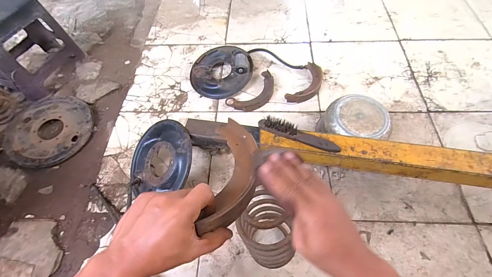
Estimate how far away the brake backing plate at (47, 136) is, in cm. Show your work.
Opposite edges: (4, 132), (92, 132)
Real size across the view ≈ 34.1 cm
Apparent size = 92 - 4 = 88 px
Focal length ≈ 240 px
Distance = focal length × real size / apparent size = 240 × 34.1 / 88 = 93.0 cm
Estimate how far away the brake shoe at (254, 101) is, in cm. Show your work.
Opposite edges: (228, 106), (271, 74)
Real size across the view ≈ 22.0 cm
Apparent size = √((271 - 228)² + (106 - 74)²) = 54 px
Distance = focal length × real size / apparent size = 240 × 22.0 / 54 = 97.8 cm
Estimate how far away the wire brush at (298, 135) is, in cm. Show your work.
Opposite edges: (258, 122), (341, 149)
Real size across the view ≈ 24.6 cm
Apparent size = √((341 - 258)² + (149 - 122)²) = 87 px
Distance = focal length × real size / apparent size = 240 × 24.6 / 87 = 67.9 cm
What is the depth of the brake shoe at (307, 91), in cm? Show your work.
Opposite edges: (318, 66), (293, 103)
Real size across the view ≈ 18.5 cm
Apparent size = √((318 - 293)² + (103 - 66)²) = 45 px
Distance = focal length × real size / apparent size = 240 × 18.5 / 45 = 98.7 cm
